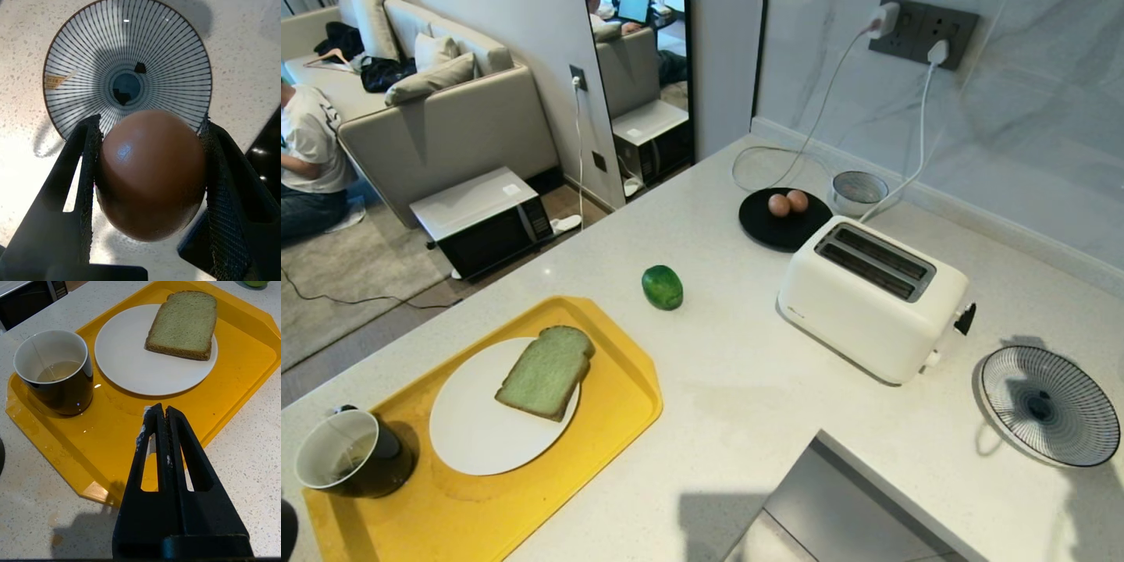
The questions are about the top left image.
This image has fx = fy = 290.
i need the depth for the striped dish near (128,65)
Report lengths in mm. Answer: 332 millimetres
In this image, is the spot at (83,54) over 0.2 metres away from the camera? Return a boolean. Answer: true
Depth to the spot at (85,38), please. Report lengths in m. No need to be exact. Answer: 0.31 metres
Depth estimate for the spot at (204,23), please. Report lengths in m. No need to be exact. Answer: 0.35 metres
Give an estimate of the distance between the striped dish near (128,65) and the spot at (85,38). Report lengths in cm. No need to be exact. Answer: 5 centimetres
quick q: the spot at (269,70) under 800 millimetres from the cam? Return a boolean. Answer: true
